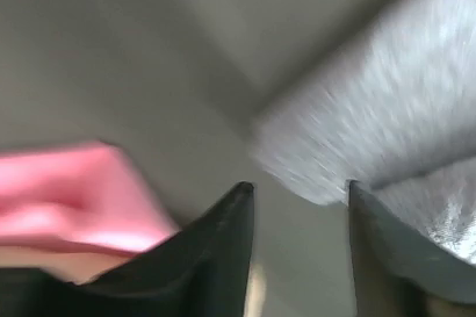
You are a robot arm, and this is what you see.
For alignment with the pink cloth located at (72, 200), the direction of travel is left.
Counting only the direction the gripper points, the pink cloth located at (72, 200) is ahead of the jaw tips by 2.0cm.
